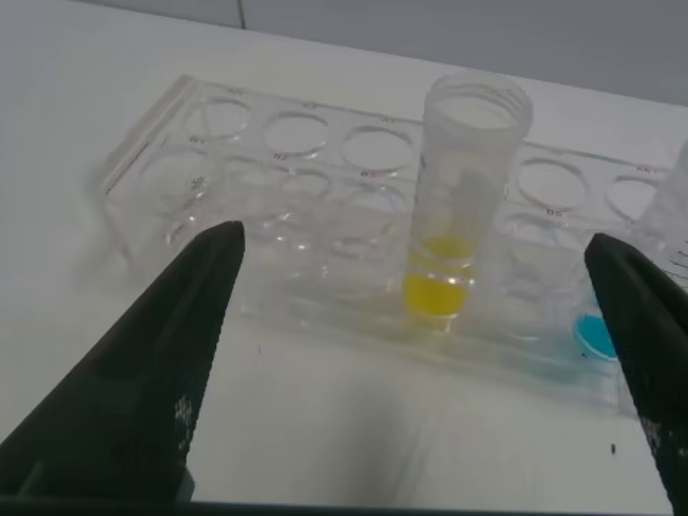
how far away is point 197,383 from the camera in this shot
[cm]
Approximately 9.2 cm

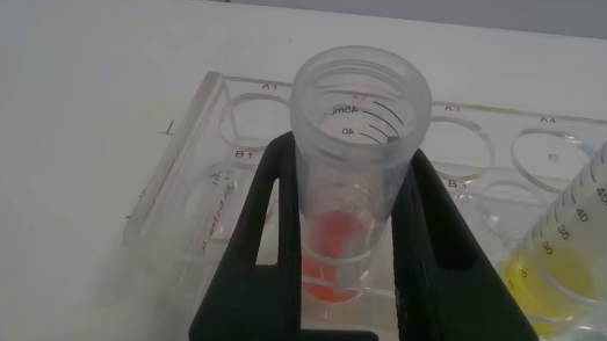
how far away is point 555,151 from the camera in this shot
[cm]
Approximately 22.5 cm

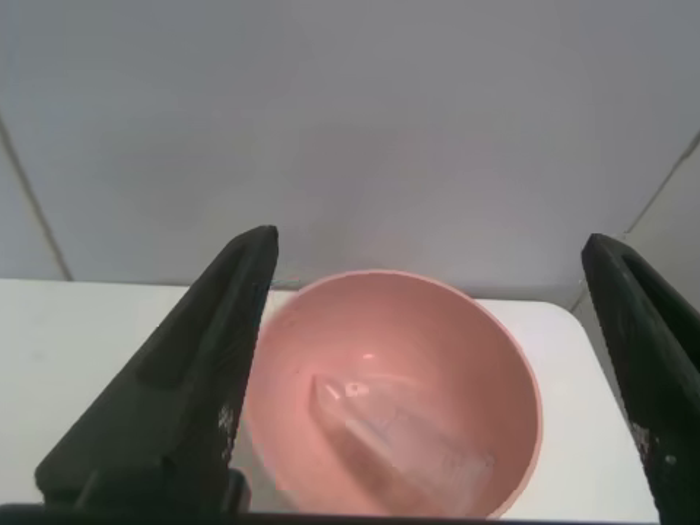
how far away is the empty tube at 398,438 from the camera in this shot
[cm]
Approximately 26.4 cm

